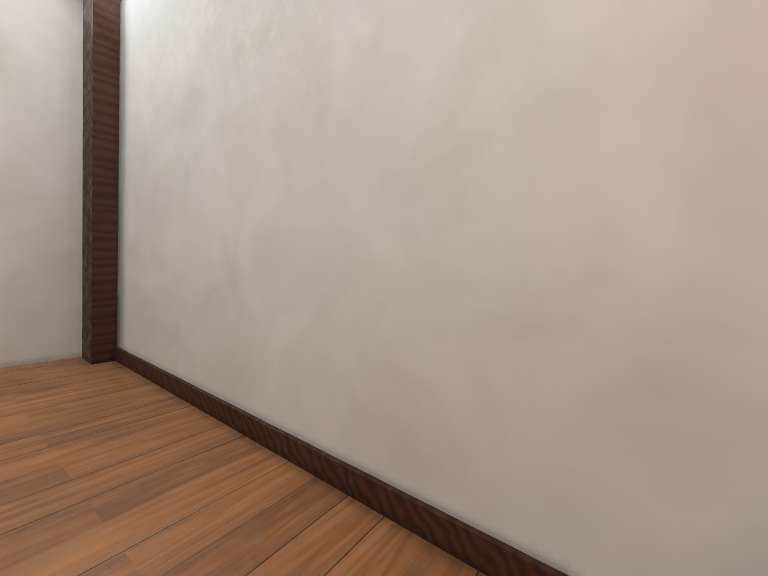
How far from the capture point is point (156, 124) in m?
1.706

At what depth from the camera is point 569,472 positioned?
26.77 inches

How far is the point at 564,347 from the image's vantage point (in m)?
0.680

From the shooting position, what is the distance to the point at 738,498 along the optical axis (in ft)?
1.781

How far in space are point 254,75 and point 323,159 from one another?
507 millimetres

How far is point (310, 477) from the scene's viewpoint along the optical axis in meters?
1.067

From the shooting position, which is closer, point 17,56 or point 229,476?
point 229,476

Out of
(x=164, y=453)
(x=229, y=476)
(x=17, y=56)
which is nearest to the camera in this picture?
(x=229, y=476)

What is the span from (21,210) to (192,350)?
1.309 meters

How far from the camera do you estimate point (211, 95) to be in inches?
55.46

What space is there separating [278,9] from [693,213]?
1.331 metres

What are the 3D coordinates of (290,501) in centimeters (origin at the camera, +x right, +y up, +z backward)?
(-26.1, -59.6, -95.6)

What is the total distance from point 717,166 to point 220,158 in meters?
1.490

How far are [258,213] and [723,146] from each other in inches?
47.90

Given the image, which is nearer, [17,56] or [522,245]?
[522,245]

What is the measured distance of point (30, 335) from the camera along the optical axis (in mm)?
1899

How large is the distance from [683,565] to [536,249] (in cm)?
59.8

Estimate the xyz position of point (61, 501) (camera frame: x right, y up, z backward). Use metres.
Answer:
(-0.850, -0.562, -0.902)

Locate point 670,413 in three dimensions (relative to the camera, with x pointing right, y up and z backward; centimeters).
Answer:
(49.2, -21.6, -58.9)

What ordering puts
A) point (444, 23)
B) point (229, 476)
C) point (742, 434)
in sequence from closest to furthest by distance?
point (742, 434)
point (444, 23)
point (229, 476)

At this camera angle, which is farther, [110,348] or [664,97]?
[110,348]

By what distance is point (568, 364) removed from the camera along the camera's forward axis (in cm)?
67.7

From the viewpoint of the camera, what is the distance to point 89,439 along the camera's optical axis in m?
1.199
